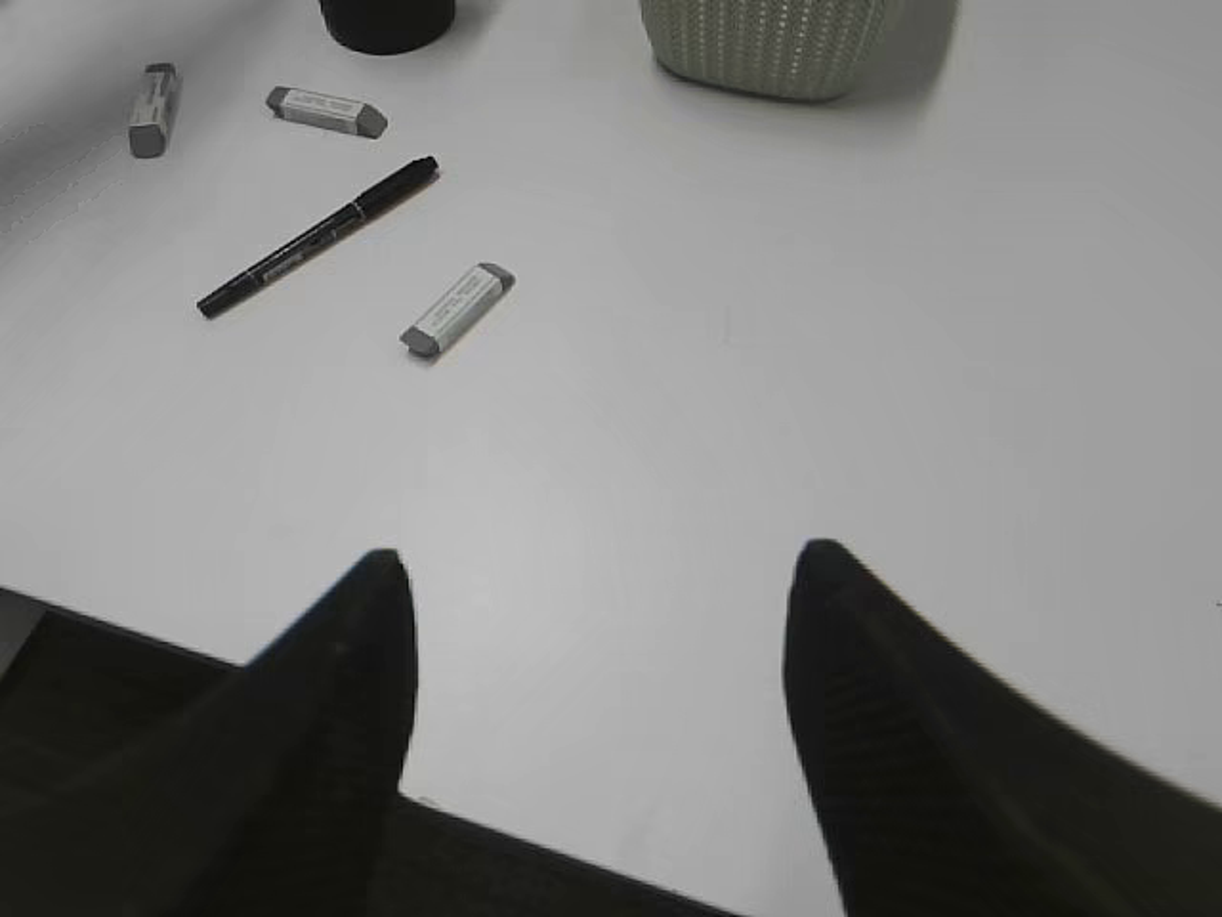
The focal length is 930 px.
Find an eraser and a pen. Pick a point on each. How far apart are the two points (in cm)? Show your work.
Eraser: pixel (316, 109), depth: about 50.5 cm
Pen: pixel (417, 172), depth: about 48.2 cm
Gap across the image: about 7.1 cm
Depth gap = 50.5 - 48.2 = 2.3 cm
Total distance = sqrt(gap across the image^2 + depth gap^2) = sqrt(7.1^2 + 2.3^2) = 7.5 cm
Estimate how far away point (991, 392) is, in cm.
41.2
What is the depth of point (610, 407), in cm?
41.1
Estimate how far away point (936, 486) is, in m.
0.388
